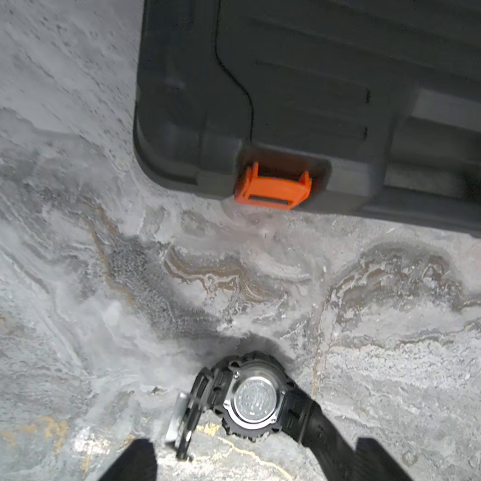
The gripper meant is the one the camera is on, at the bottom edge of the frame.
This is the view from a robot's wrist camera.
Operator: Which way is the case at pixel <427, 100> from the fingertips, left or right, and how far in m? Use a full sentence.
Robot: Centering the tool tip on the case at pixel <427, 100> calls for a sideways translation of 0.090 m to the right.
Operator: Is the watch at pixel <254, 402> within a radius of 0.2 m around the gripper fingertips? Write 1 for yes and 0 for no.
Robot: 1
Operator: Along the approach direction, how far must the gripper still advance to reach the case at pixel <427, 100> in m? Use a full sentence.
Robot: Only counting the approach direction, the case at pixel <427, 100> is forward of the fingertip plane by 0.128 m.
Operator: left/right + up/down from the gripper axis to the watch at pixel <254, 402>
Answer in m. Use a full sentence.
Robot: The alignment correction needed for the watch at pixel <254, 402> in the gripper's frame is 0.001 m to the left and 0.078 m down.
